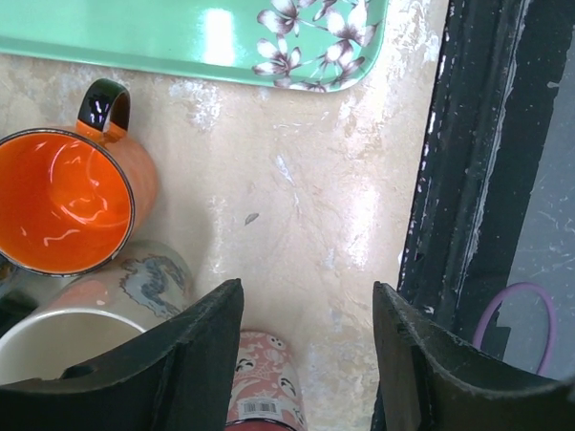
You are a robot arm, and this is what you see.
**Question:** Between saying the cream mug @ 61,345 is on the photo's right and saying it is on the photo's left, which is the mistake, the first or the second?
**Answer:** The first

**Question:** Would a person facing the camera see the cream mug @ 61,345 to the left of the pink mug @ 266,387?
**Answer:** No

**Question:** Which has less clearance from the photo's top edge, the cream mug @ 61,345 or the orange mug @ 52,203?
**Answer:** The orange mug

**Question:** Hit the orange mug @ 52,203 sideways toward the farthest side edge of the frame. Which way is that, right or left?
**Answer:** Right

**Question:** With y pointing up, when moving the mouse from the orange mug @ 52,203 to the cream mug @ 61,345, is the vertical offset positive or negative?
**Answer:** Negative

